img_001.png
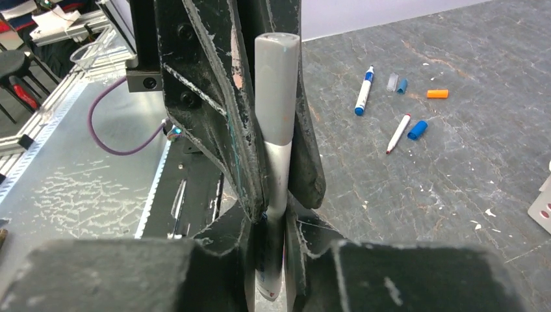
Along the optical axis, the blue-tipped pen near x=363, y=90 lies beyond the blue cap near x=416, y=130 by 8.6 centimeters.
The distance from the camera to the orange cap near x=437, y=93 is 46.2 centimeters.
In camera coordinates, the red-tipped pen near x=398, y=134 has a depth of 42.9 centimeters.
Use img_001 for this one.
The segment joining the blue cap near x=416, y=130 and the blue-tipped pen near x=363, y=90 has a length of 12.9 centimeters.
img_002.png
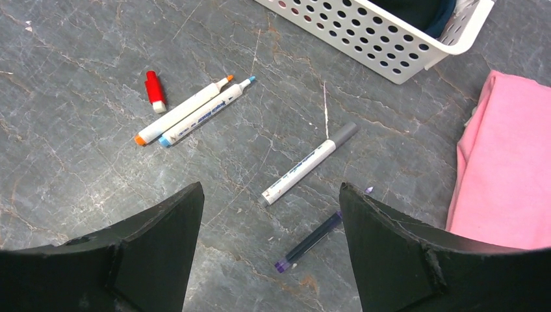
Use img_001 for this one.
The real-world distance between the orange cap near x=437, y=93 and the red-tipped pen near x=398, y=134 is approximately 11.2 centimeters.
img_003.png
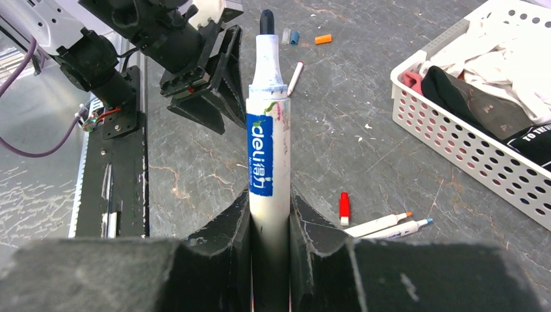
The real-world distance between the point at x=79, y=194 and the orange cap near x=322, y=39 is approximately 50.7 centimeters.
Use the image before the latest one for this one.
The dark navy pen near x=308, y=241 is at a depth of 26.0 centimeters.
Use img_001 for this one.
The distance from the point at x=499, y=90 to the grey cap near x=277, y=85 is 52.3 centimeters.
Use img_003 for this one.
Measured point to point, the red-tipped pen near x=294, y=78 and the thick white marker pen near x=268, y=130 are 42.3 centimeters apart.
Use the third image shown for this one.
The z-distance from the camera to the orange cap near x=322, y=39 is 52.6 centimeters.
